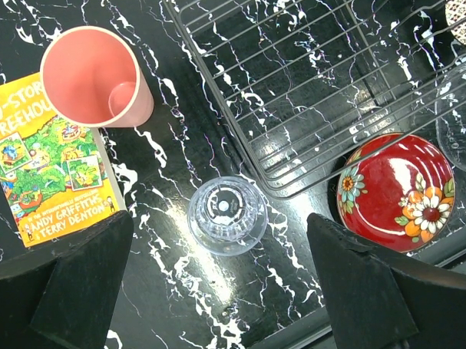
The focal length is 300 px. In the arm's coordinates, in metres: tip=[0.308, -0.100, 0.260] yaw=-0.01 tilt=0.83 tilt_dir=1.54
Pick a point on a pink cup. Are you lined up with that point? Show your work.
Pink cup: pixel (95, 85)
Spot straight below the gripper: (217, 187)
Error right in the image ≈ -0.144 m
Error up in the image ≈ 0.119 m
Image right, in the arm's axes = (cos(yaw), sin(yaw)) = (cos(-0.01), sin(-0.01)) = (1.000, -0.010)
Image up, in the arm's axes = (-sin(yaw), cos(yaw)) = (0.010, 1.000)
Move = error right × image right + error up × image up = -0.144 × (1.000, -0.010) + 0.119 × (0.010, 1.000) = (-0.143, 0.120) m
Target = tip + move = (0.308, -0.100) + (-0.143, 0.120) = (0.165, 0.020) m
Length of the move = √((-0.143)² + 0.120²) = 0.187 m
Lined up (within 0.02 m)? 0.187 ≥ 0.02, so no
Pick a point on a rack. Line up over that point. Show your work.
Rack: pixel (318, 72)
Spot straight below the gripper: (217, 187)
Error right in the image ≈ 0.131 m
Error up in the image ≈ 0.153 m
Image right, in the arm's axes = (cos(yaw), sin(yaw)) = (cos(-0.01), sin(-0.01)) = (1.000, -0.010)
Image up, in the arm's axes = (-sin(yaw), cos(yaw)) = (0.010, 1.000)
Move = error right × image right + error up × image up = 0.131 × (1.000, -0.010) + 0.153 × (0.010, 1.000) = (0.133, 0.152) m
Target = tip + move = (0.308, -0.100) + (0.133, 0.152) = (0.441, 0.052) m
Length of the move = √(0.133² + 0.152²) = 0.202 m
Lined up before moving (within 0.02 m)? 0.202 ≥ 0.02, so no
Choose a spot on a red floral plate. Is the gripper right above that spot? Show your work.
Red floral plate: pixel (395, 198)
Spot straight below the gripper: (217, 187)
Error right in the image ≈ 0.240 m
Error up in the image ≈ -0.012 m
Image right, in the arm's axes = (cos(yaw), sin(yaw)) = (cos(-0.01), sin(-0.01)) = (1.000, -0.010)
Image up, in the arm's axes = (-sin(yaw), cos(yaw)) = (0.010, 1.000)
Move = error right × image right + error up × image up = 0.240 × (1.000, -0.010) + (-0.012) × (0.010, 1.000) = (0.240, -0.014) m
Target = tip + move = (0.308, -0.100) + (0.240, -0.014) = (0.548, -0.114) m
Length of the move = √(0.240² + (-0.014)²) = 0.240 m
Lined up (within 0.02 m)? 0.240 ≥ 0.02, so no
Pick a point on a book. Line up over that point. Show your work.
Book: pixel (51, 162)
Spot straight below the gripper: (217, 187)
Error right in the image ≈ -0.206 m
Error up in the image ≈ 0.028 m
Image right, in the arm's axes = (cos(yaw), sin(yaw)) = (cos(-0.01), sin(-0.01)) = (1.000, -0.010)
Image up, in the arm's axes = (-sin(yaw), cos(yaw)) = (0.010, 1.000)
Move = error right × image right + error up × image up = -0.206 × (1.000, -0.010) + 0.028 × (0.010, 1.000) = (-0.206, 0.030) m
Target = tip + move = (0.308, -0.100) + (-0.206, 0.030) = (0.102, -0.070) m
Length of the move = √((-0.206)² + 0.030²) = 0.208 m
Lined up before moving (within 0.02 m)? 0.208 ≥ 0.02, so no
